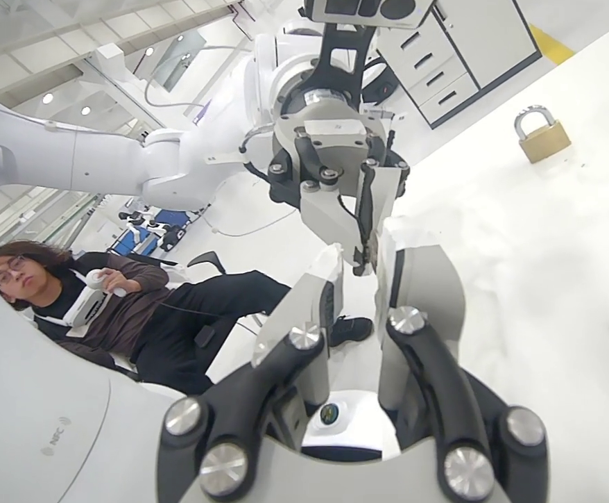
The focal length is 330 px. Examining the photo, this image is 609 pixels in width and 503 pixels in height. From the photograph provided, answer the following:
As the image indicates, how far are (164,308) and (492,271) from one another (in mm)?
1263

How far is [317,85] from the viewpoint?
24.4 centimetres

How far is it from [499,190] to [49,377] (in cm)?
55.5

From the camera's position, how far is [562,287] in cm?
25.3

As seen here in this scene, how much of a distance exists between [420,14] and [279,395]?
19.8cm

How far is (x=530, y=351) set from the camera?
0.24 metres

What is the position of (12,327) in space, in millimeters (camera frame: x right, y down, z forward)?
(-316, 82, 368)

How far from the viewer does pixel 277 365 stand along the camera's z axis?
0.08 metres

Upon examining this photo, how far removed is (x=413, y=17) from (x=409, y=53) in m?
2.20

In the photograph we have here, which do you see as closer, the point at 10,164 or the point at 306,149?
the point at 306,149

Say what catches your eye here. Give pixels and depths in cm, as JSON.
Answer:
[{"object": "lock", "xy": [542, 133], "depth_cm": 33.7}]

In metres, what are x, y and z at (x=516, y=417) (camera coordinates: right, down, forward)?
(0.044, 0.034, 0.065)

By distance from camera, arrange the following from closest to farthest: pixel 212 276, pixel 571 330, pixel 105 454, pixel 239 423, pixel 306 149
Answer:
1. pixel 239 423
2. pixel 306 149
3. pixel 571 330
4. pixel 105 454
5. pixel 212 276

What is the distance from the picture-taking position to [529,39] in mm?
1758

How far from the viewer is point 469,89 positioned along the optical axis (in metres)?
2.02

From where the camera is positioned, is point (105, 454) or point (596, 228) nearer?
point (596, 228)

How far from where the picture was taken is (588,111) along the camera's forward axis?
0.34 m

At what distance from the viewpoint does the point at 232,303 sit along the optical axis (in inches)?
49.16
